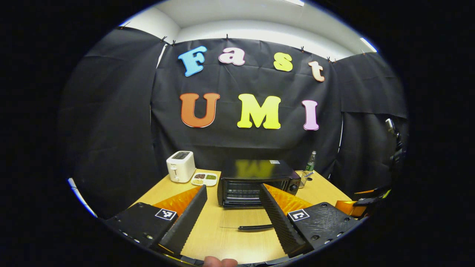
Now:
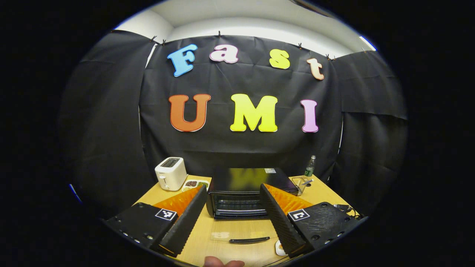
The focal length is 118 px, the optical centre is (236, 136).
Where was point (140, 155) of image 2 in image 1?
[150, 149]
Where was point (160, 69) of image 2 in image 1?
[171, 68]
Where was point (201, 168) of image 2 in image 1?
[209, 162]
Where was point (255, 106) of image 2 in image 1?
[260, 105]
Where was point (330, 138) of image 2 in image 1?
[331, 136]
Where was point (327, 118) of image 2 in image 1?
[327, 117]
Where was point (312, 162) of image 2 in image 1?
[313, 157]
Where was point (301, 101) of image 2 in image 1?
[302, 102]
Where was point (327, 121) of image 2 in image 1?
[328, 119]
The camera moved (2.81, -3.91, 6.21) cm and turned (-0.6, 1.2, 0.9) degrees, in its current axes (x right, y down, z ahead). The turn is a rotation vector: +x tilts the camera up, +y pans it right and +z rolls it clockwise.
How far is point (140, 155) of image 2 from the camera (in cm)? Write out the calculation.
In image 1: (150, 149)
Lens distortion: too large to triangulate
Depth by eye ≈ 63.4 cm
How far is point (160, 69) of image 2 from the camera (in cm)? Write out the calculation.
In image 1: (171, 68)
Lens distortion: too large to triangulate
Depth by eye ≈ 62.0 cm
